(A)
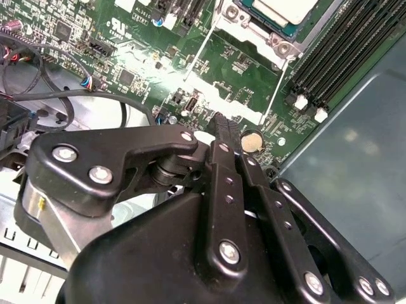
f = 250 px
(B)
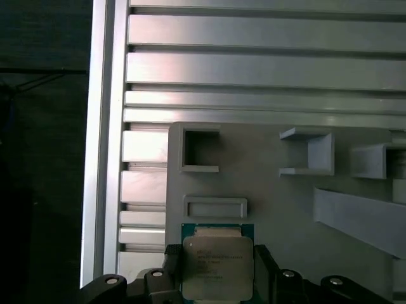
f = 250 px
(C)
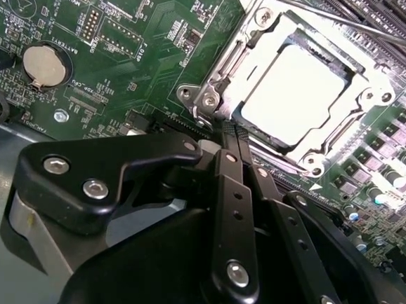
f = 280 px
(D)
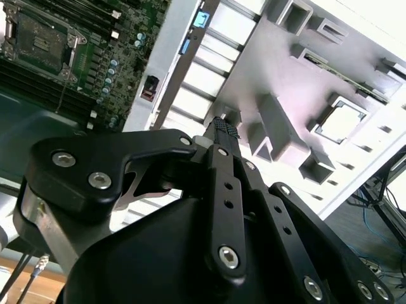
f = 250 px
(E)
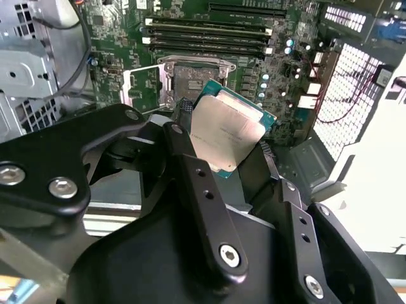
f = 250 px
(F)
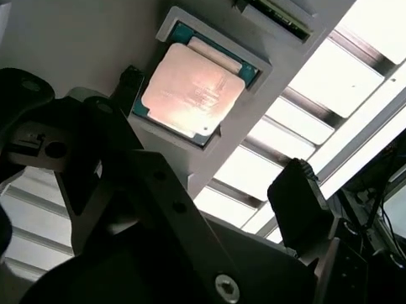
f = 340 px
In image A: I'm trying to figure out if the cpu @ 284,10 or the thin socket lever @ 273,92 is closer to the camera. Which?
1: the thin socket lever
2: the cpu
2
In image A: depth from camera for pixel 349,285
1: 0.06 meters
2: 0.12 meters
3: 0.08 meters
3
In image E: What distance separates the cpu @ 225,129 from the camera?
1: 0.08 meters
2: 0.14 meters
2
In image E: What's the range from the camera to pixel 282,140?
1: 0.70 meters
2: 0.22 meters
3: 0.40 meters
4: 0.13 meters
3
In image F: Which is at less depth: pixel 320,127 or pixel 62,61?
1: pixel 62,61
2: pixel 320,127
1
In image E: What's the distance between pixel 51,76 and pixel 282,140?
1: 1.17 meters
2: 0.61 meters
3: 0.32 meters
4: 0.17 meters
3
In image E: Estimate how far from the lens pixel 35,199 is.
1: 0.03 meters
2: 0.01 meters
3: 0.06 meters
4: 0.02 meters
3
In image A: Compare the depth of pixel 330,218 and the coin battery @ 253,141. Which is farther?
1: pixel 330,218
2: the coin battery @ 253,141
2
